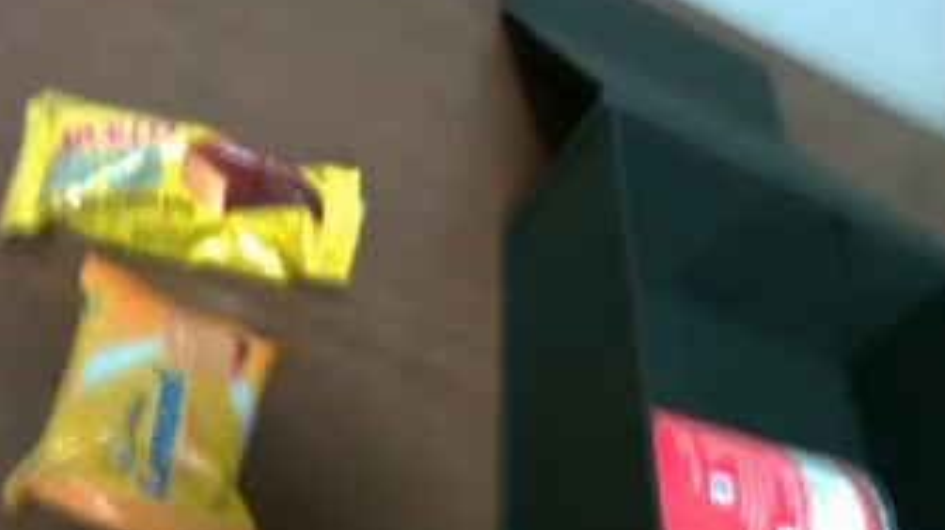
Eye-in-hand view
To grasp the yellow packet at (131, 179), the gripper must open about 4 cm.
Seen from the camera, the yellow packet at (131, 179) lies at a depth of 27 cm.
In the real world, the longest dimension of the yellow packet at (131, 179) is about 10 cm.
